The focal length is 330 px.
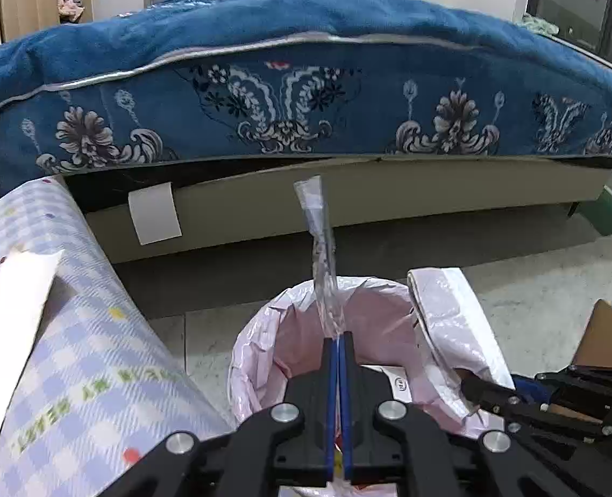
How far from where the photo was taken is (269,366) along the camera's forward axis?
1.111 ft

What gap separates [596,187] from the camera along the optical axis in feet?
2.592

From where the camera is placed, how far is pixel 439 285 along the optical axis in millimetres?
234

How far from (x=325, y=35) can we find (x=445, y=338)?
1.283 feet

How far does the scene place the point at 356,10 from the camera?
373 mm

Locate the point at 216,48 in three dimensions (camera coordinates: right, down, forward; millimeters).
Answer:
(-118, -256, 358)

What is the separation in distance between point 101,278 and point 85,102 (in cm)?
28.5

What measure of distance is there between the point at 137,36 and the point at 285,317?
0.411 m

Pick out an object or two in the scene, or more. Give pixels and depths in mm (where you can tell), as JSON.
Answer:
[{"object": "blue-checked cloth", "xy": [84, 336], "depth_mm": 177}, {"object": "clear plastic wrapper", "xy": [319, 239]}, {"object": "trash bin", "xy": [256, 352], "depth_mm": 334}, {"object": "blue patterned blanket", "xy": [283, 83], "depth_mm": 420}]

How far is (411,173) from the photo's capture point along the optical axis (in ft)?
2.027

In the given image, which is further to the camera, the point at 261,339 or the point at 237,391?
the point at 261,339

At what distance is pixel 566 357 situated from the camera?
1.914 feet

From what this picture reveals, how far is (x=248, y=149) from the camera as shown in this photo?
48.7 centimetres

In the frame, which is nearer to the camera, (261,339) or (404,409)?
(404,409)

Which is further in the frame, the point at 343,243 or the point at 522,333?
the point at 343,243

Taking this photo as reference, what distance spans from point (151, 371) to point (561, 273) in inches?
41.24

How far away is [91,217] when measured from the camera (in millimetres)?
500

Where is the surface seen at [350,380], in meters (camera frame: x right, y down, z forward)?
(0.013, 0.039, 0.092)
